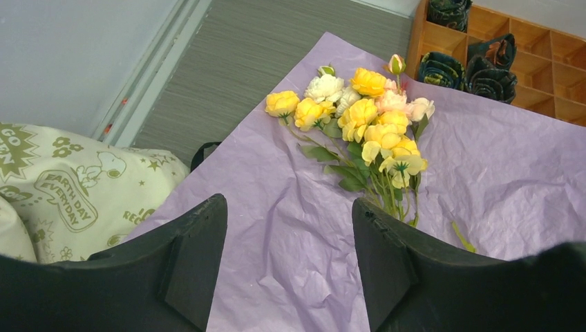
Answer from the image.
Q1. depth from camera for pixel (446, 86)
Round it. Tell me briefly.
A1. I'd say 19 inches.

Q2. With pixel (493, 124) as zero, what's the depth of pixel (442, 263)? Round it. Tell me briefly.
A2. Close to -15 inches.

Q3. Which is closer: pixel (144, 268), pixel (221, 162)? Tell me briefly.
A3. Closer: pixel (144, 268)

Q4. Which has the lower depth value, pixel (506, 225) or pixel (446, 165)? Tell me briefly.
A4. Pixel (506, 225) is the nearer one.

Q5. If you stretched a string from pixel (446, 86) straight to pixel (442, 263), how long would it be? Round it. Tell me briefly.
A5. roughly 20 inches

